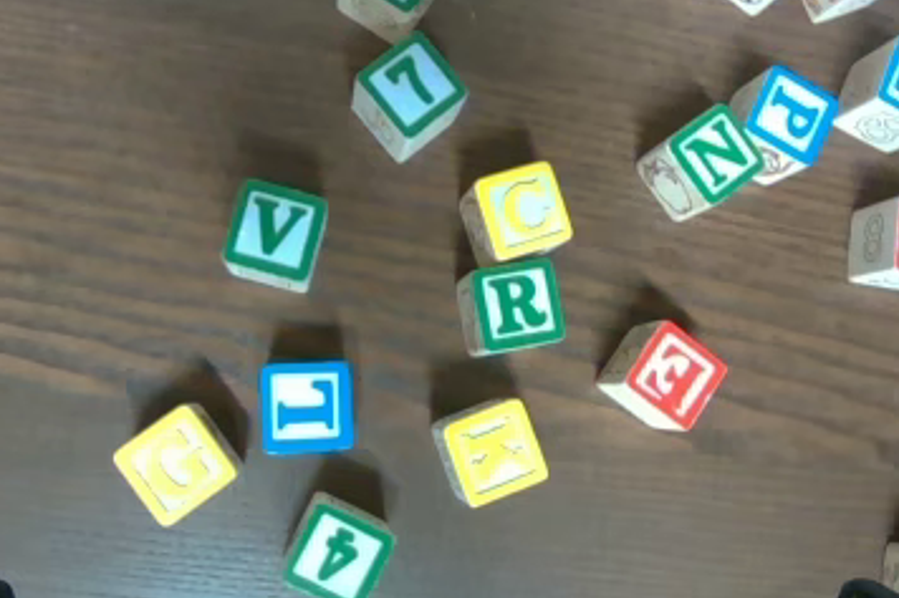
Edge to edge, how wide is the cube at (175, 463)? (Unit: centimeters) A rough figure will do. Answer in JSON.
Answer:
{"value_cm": 3}
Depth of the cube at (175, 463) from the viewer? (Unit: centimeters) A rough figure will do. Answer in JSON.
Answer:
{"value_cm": 27}
